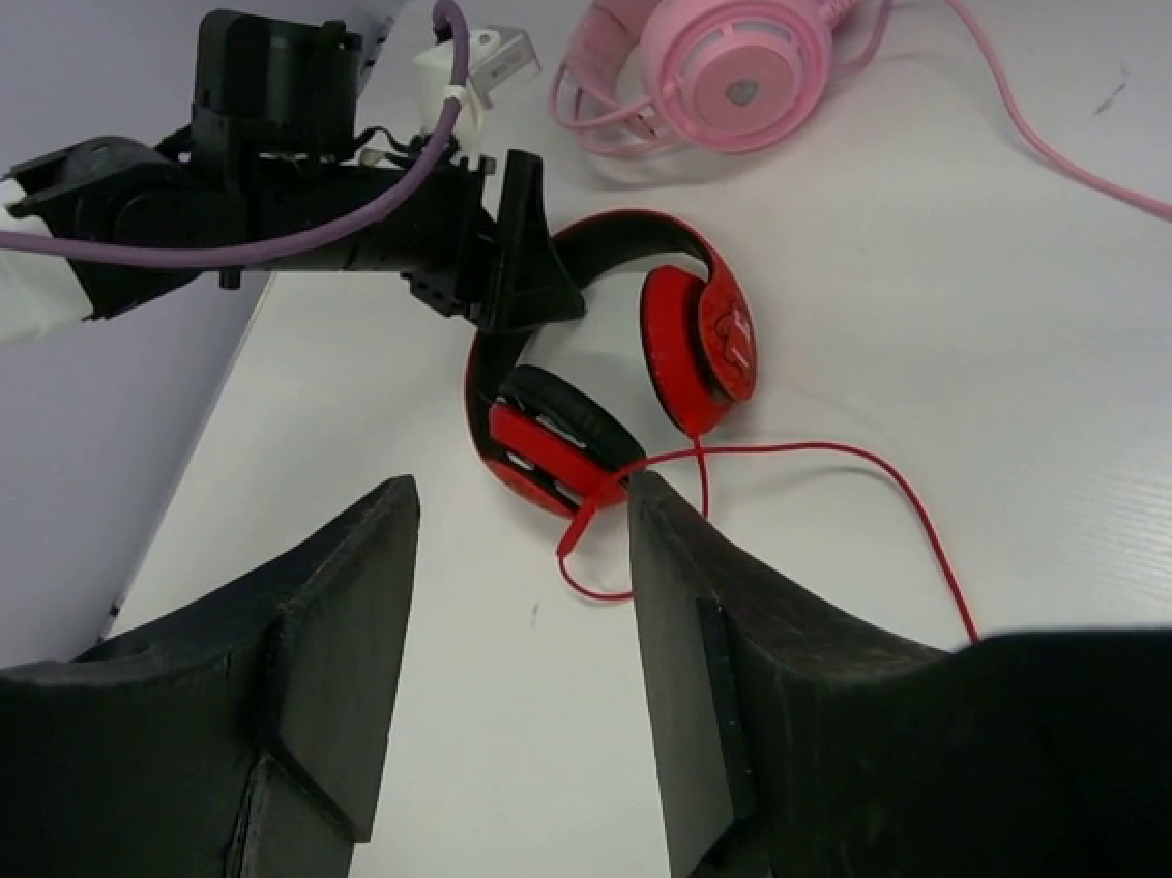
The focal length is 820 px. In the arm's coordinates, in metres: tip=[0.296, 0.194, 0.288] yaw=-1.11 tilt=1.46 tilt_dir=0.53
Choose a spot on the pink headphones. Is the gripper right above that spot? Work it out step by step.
Pink headphones: at (727, 13)
Where the gripper would land: (909, 715)
Offset right in the picture ≈ 0.017 m (as if seen from straight overhead; perspective puts the point's pixel left of the landing spot)
Offset up in the picture ≈ 0.321 m
Picture right, in the arm's axes = (cos(yaw), sin(yaw)) = (cos(-1.11), sin(-1.11)) = (0.445, -0.896)
Picture up, in the arm's axes = (-sin(yaw), cos(yaw)) = (0.896, 0.445)
Move = offset right * picture right + offset up * picture up = 0.017 * (0.445, -0.896) + 0.321 * (0.896, 0.445) = (0.295, 0.128) m
New position = tip + move = (0.296, 0.194) + (0.295, 0.128) = (0.591, 0.322) m
Distance to move = sqrt(0.295^2 + 0.128^2) = 0.322 m
Lined up (within 0.02 m)? 0.322 >= 0.02, so no
